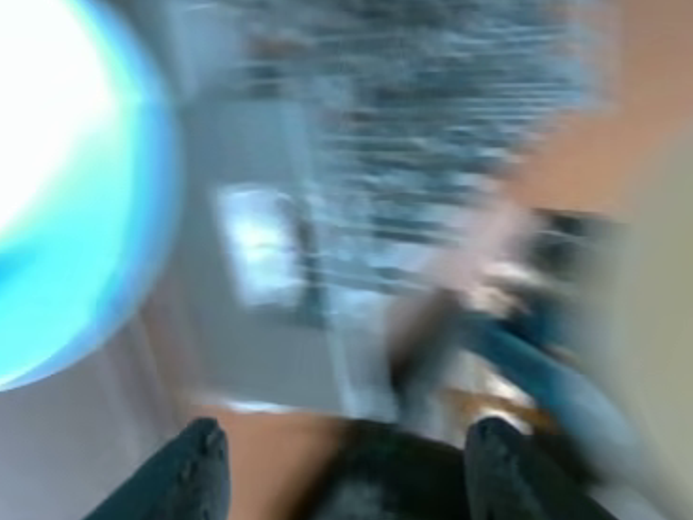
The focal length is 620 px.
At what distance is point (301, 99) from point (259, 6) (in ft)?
0.12

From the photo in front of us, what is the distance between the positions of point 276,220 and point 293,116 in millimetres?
46

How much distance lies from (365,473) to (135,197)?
0.958 feet

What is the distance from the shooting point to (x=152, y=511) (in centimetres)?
6.5

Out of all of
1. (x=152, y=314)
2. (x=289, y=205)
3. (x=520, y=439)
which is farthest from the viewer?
(x=152, y=314)

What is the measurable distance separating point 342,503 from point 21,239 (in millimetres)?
288

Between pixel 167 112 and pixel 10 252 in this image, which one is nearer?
pixel 10 252

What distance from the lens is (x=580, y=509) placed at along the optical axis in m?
0.07

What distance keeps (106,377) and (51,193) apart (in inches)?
3.15

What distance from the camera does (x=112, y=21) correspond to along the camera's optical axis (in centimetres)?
22.9

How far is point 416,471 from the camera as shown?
438mm

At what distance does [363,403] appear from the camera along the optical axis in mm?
273

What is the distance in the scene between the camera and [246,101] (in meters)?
0.23

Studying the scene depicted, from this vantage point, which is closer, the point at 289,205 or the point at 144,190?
the point at 144,190

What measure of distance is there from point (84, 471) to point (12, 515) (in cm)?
3.0

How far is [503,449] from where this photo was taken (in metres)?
0.08

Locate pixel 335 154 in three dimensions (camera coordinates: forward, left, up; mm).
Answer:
(228, 4, 40)

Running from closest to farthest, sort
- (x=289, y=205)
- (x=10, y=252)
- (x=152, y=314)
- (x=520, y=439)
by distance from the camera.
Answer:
(x=520, y=439) < (x=10, y=252) < (x=289, y=205) < (x=152, y=314)

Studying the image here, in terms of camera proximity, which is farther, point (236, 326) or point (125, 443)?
point (236, 326)

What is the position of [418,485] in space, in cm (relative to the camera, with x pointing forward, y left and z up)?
(43.6, -5.0, -15.7)

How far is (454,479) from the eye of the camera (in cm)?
42.6

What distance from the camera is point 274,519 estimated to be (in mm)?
365

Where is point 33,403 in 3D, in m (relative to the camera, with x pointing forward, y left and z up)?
(0.228, 0.116, -0.053)
